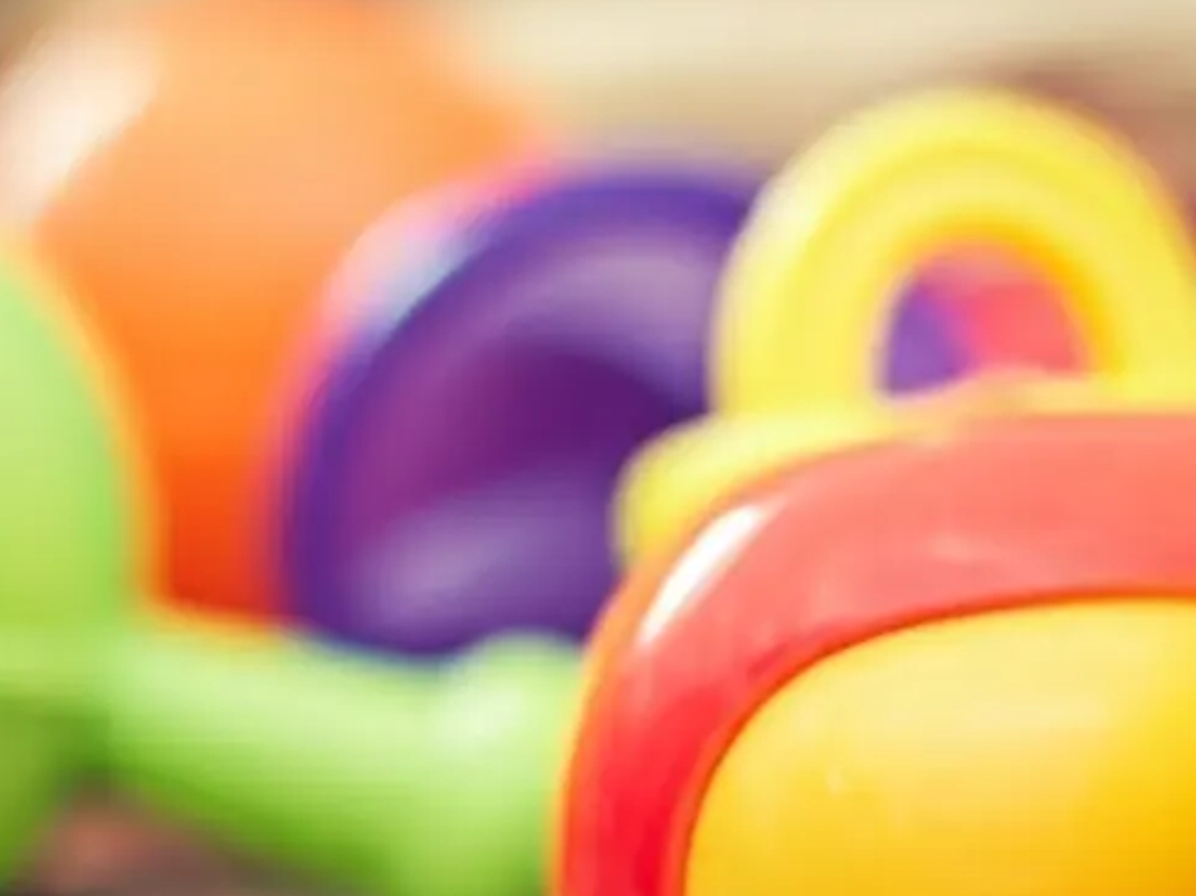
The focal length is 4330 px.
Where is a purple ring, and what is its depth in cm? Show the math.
Location: (513, 399)
Edges: (289, 606), (750, 174)
Size in pixels = √((750 − 289)² + (606 − 174)²) = 632 px
Actual size ≈ 4.8 cm
Depth = focal length × actual size ÷ size in pixels = 4330 × 4.8 ÷ 632 = 32.9 cm
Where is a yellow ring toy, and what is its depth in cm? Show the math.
Location: (887, 240)
Edges: (618, 489), (1170, 191)
Size in pixels = √((1170 − 618)² + (489 − 191)²) = 627 px
Actual size ≈ 4.2 cm
Depth = focal length × actual size ÷ size in pixels = 4330 × 4.2 ÷ 627 = 29.0 cm
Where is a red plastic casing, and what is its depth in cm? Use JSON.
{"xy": [826, 606], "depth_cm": 24.5}
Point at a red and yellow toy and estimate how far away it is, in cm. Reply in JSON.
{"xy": [948, 701], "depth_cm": 24.3}
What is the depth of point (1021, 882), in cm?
24.2
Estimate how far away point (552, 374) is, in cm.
32.8
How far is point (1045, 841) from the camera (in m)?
0.241
